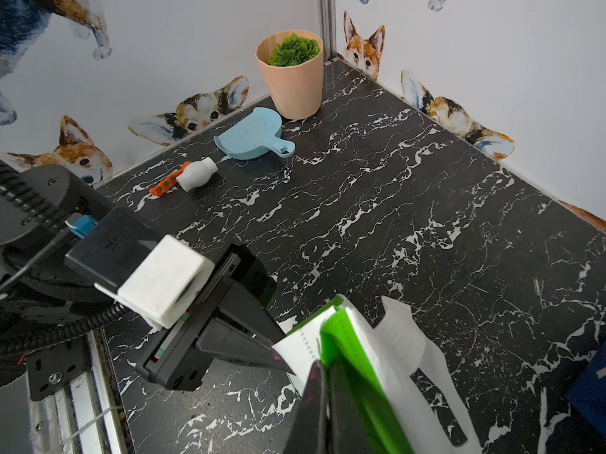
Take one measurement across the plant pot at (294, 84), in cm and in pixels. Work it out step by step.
Actual size ≈ 12.0 cm
Edge pixels: (262, 74), (323, 74)
Apparent size = 323 - 262 = 61 px
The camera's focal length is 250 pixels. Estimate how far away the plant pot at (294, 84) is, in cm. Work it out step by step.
Depth = focal length * actual size / apparent size = 250 * 12.0 / 61 = 49.2 cm
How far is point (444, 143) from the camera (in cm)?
52.1
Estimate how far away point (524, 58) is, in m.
0.394
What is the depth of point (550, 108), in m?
0.399
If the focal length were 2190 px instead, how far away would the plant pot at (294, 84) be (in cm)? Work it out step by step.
Depth = focal length * actual size / apparent size = 2190 * 12.0 / 61 = 430.8 cm
